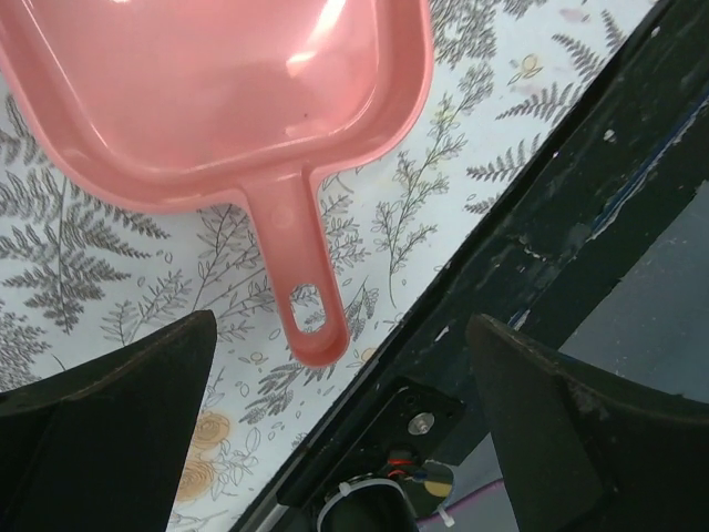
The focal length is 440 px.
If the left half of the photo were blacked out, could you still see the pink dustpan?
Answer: No.
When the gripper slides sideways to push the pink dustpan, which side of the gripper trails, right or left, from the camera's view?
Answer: Right.
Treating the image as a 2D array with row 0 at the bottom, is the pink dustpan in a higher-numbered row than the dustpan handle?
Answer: Yes.
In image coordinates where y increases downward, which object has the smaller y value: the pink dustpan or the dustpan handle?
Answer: The pink dustpan.
